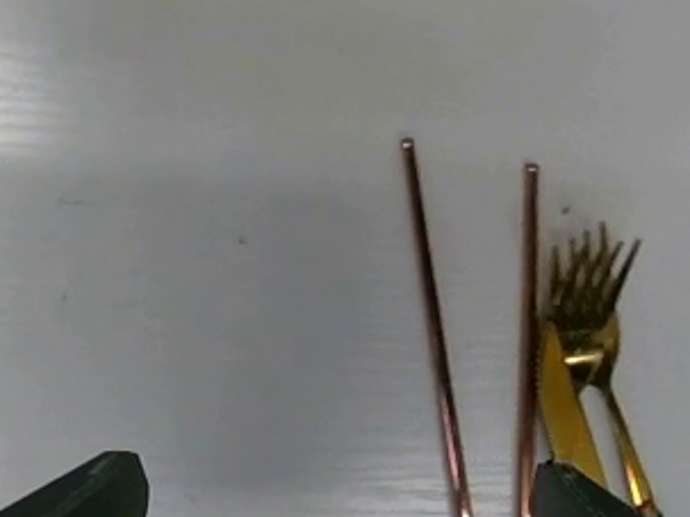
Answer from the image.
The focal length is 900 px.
the depth at the surface at column 281, row 69? Tell me briefly.
=> 24.9 centimetres or so.
Of the surface at column 447, row 447 and the surface at column 39, row 297, which is a longer way from the camera? Tell me briefly.
=> That's the surface at column 447, row 447.
what is distance of the surface at column 228, row 319 to the camera
Tell me briefly.
=> 25.6 centimetres or so.
Give the depth of the surface at column 196, row 349 relative to the camera. Tell me briefly.
=> Approximately 25.5 centimetres.
Along the viewing direction, how far away is the surface at column 162, row 69? Tell me briefly.
=> The camera is 24.1 centimetres from the surface at column 162, row 69.
What's the camera depth reading for the surface at column 602, row 130? Tell me briefly.
=> It's roughly 27.7 centimetres from the lens.
